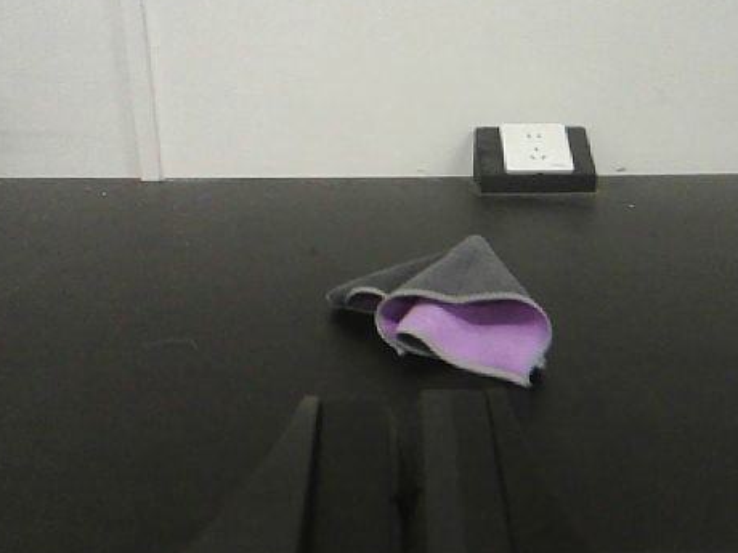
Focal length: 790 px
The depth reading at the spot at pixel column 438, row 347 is 0.551 m.
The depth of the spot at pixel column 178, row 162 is 1.063 m.
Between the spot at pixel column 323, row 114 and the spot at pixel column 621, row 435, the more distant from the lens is the spot at pixel column 323, row 114.
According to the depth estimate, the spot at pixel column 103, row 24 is 1.007 m from the camera.
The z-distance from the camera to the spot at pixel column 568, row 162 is 0.981 m.
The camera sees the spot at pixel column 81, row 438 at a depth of 0.475 m.
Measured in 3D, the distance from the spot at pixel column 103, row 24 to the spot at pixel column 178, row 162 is 0.192 m.
